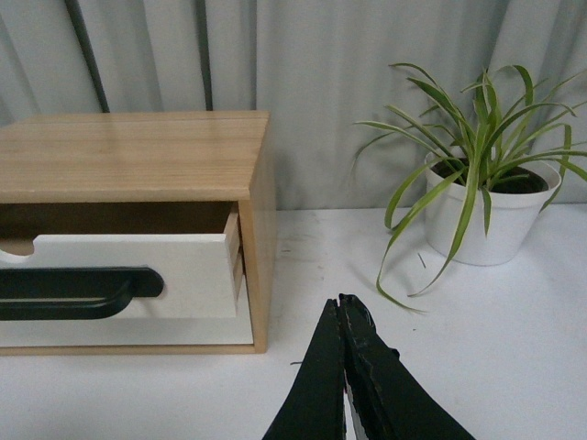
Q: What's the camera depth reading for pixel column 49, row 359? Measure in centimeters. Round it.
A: 41 cm
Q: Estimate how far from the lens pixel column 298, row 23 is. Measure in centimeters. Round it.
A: 50 cm
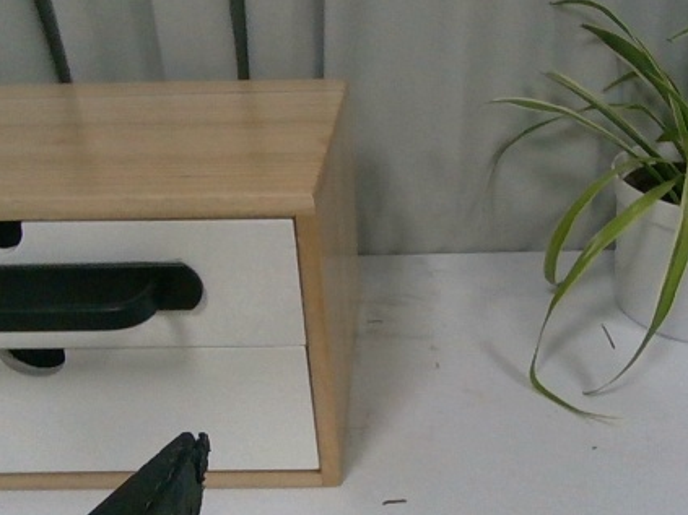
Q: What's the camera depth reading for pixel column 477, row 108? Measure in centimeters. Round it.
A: 62 cm
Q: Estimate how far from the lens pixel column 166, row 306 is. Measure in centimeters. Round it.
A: 35 cm
